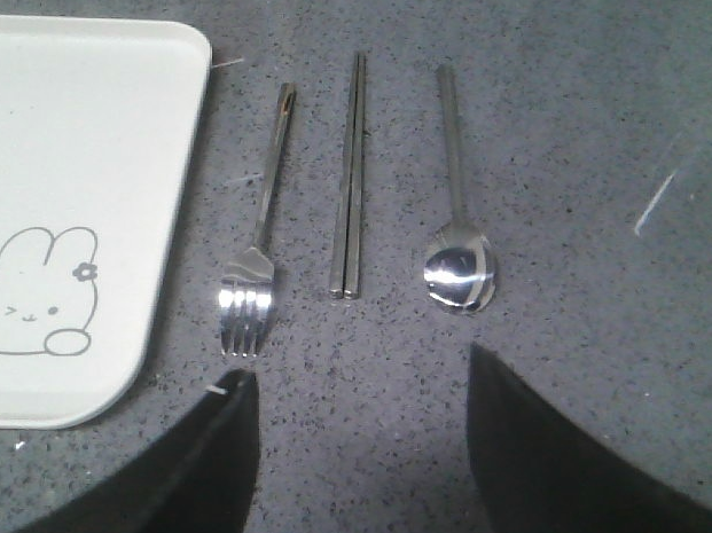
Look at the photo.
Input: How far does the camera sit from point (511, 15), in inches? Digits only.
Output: 16.0
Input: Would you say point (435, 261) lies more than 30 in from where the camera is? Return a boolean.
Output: false
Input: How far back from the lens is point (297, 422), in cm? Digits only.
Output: 24.8
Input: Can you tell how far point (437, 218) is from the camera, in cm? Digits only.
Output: 30.8
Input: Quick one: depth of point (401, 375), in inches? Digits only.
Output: 10.3
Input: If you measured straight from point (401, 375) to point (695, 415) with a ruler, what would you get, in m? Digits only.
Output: 0.131
